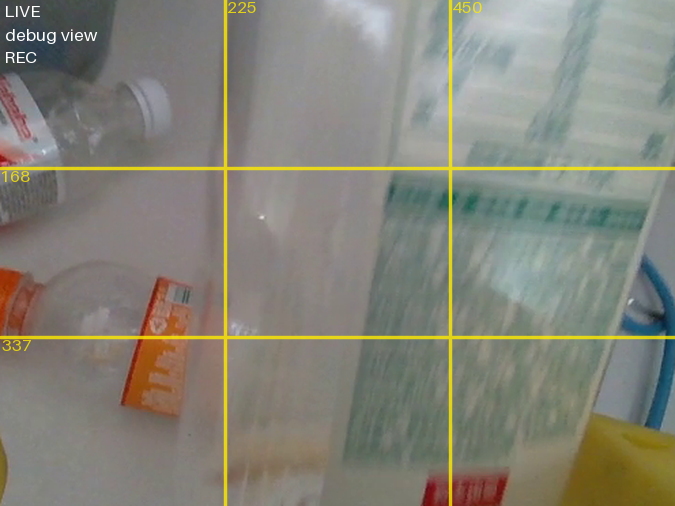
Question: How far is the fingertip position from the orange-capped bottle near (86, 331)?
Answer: It measures 0.144 m.

